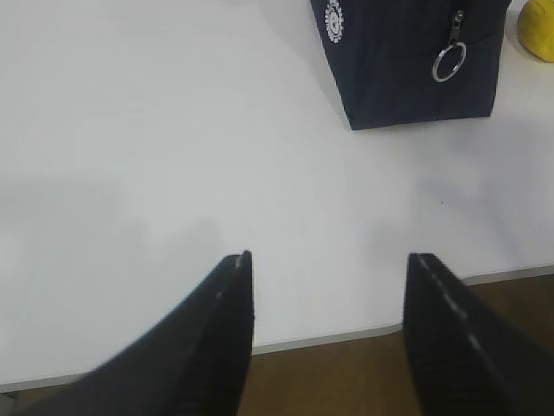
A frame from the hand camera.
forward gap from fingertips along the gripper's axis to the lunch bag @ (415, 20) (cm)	22.3
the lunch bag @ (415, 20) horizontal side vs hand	right
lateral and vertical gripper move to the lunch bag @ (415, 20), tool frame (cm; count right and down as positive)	(5.7, -4.3)
